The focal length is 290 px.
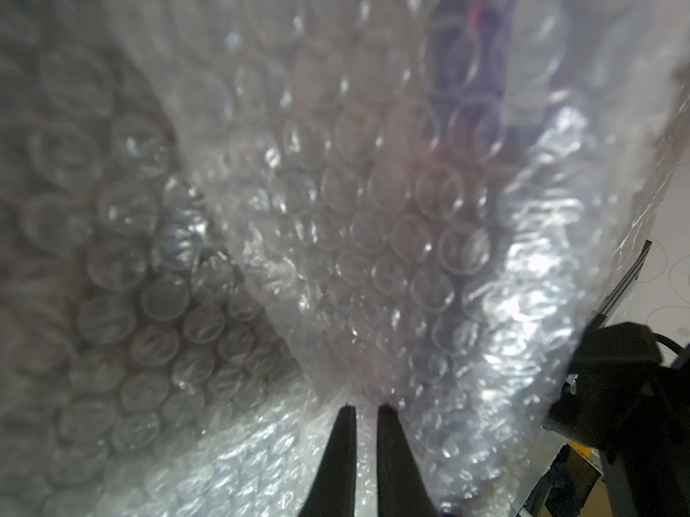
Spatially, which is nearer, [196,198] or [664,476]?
[196,198]

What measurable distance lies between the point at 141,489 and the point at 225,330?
0.05 m

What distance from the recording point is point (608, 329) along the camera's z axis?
0.12m

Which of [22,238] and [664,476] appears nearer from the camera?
[22,238]

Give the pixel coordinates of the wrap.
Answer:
[360, 224]

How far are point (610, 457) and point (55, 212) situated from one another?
217 millimetres

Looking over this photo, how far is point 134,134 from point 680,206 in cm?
72.5

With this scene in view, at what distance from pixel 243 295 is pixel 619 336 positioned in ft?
0.52

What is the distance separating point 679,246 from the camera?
0.47 metres

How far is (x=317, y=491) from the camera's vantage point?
0.06m

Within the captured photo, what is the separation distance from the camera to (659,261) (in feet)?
1.65

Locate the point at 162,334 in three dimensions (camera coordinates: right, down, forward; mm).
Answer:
(-41, 16, 68)

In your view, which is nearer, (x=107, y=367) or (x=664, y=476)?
(x=107, y=367)

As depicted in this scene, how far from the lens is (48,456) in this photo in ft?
0.22

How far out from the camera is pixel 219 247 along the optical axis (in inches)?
2.68

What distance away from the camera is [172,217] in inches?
2.37

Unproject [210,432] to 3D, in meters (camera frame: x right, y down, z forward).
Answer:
(-0.039, 0.048, 0.088)

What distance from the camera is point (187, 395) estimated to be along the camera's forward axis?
0.08 m
